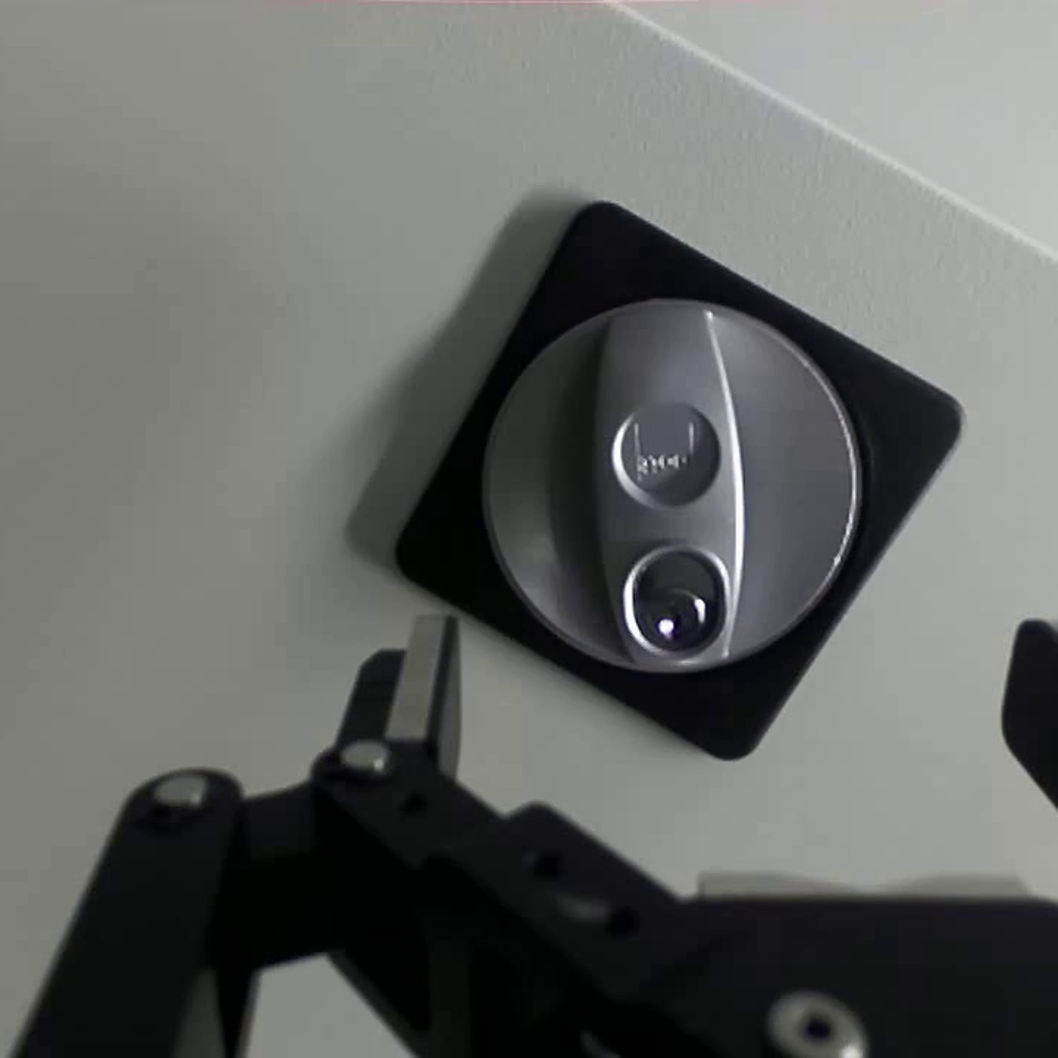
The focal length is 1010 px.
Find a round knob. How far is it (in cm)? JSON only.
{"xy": [672, 485], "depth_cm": 21.4}
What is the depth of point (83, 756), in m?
0.249
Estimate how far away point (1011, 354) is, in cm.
21.9
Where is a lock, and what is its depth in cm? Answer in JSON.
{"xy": [676, 607], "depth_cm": 21.3}
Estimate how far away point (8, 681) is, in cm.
24.7
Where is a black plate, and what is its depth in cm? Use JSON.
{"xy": [619, 250], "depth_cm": 21.8}
